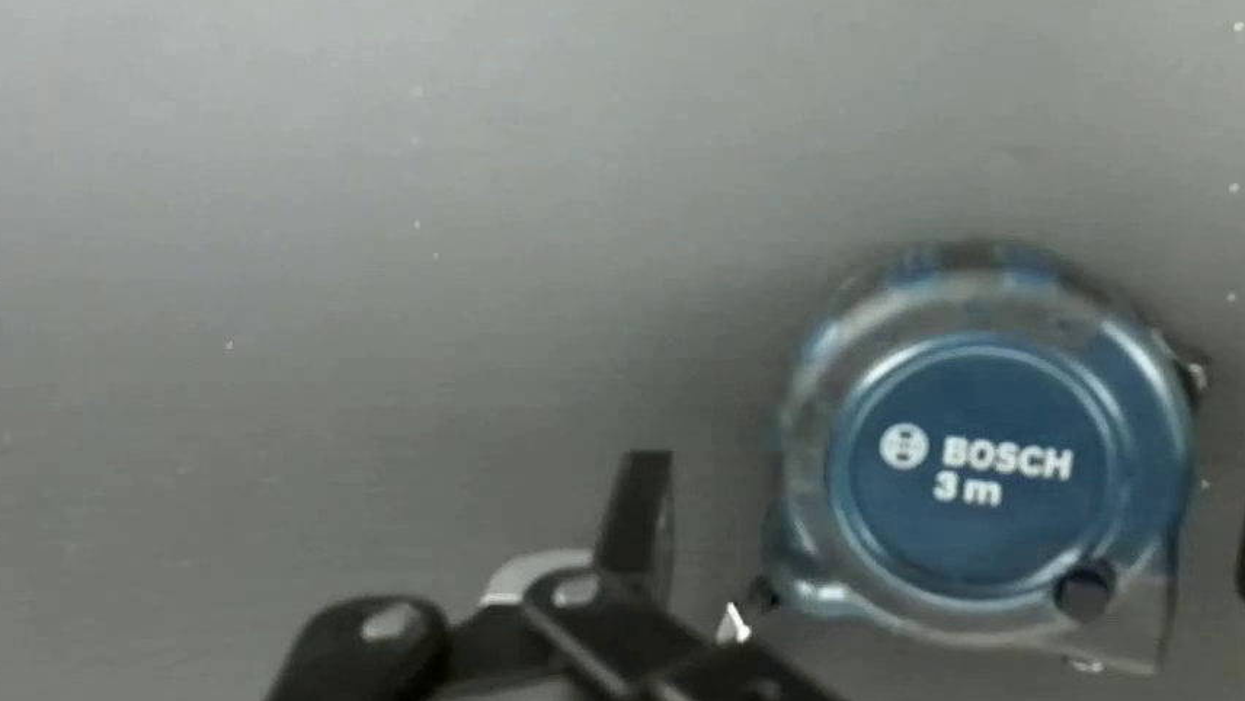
Depth of the blue label from the viewer? Tell me briefly.
=> 15.4 centimetres.
Determine the physical width of the blue label. Tell me briefly.
=> About 3.9 centimetres.
